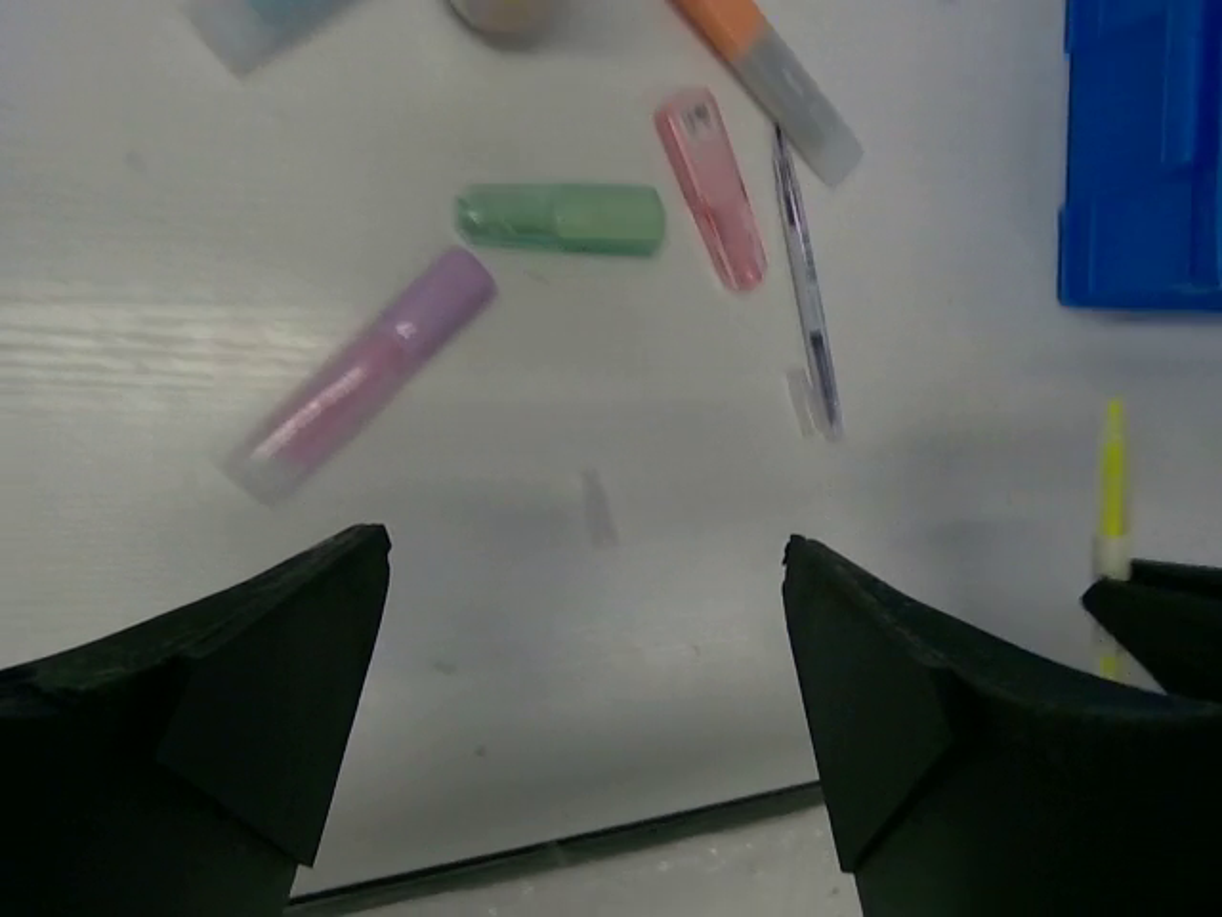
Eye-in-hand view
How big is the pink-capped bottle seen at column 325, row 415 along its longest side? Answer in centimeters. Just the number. 11.7
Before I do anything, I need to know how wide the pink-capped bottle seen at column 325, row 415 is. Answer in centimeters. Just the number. 2.6
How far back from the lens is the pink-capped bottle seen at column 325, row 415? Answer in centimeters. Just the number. 26.8
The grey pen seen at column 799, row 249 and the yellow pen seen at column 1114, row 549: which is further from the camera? grey pen
